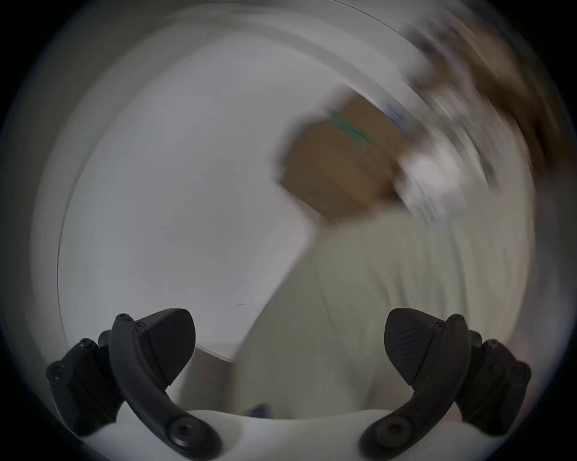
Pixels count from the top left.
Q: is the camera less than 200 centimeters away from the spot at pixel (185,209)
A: Yes.
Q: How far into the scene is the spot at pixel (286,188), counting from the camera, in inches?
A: 47.9 inches.
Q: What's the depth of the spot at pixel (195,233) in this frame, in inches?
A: 45.8 inches.
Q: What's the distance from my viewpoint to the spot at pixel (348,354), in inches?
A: 13.7 inches.
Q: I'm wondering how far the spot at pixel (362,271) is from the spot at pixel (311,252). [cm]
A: 65.2 centimeters.
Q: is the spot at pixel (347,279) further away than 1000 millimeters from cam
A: No.
